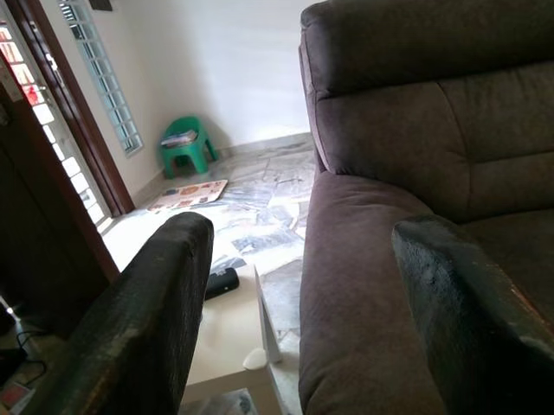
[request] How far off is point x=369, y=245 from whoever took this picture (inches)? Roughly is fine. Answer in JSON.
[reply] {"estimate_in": 20}
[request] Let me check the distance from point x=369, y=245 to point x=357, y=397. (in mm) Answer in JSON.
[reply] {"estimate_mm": 236}
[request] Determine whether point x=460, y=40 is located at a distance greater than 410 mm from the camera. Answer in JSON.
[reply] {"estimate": true}
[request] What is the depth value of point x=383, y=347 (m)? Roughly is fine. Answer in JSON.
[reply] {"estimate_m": 0.36}
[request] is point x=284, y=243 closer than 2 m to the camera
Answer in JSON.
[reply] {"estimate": true}
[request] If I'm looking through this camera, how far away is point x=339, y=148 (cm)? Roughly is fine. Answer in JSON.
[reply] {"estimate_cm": 78}
